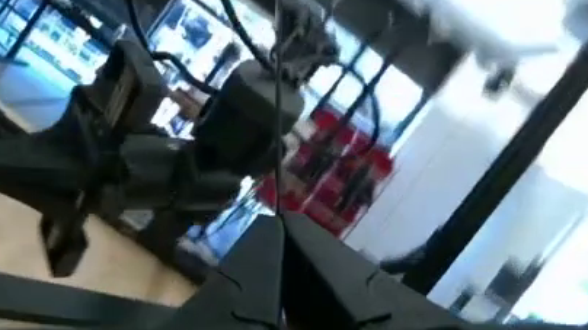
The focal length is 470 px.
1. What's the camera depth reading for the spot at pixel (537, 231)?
423 cm
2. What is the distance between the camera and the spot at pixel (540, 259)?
418 cm
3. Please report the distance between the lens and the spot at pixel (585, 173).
413 cm
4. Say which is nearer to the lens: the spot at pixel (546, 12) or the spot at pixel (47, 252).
the spot at pixel (47, 252)
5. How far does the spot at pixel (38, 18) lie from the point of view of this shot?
414 cm
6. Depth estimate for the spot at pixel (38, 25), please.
415 cm
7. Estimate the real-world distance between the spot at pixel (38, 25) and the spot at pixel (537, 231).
483 cm
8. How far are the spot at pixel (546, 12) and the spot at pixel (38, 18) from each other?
432 cm
